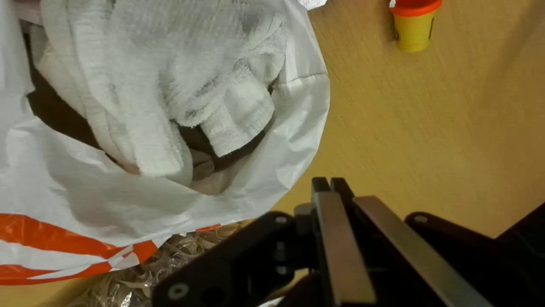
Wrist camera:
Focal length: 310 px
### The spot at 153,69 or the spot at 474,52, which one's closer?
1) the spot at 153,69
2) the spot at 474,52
1)

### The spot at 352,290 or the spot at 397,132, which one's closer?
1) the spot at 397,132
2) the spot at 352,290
2)

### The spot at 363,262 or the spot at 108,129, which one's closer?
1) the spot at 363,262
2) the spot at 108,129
1)

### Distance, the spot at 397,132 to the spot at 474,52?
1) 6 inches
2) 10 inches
1)

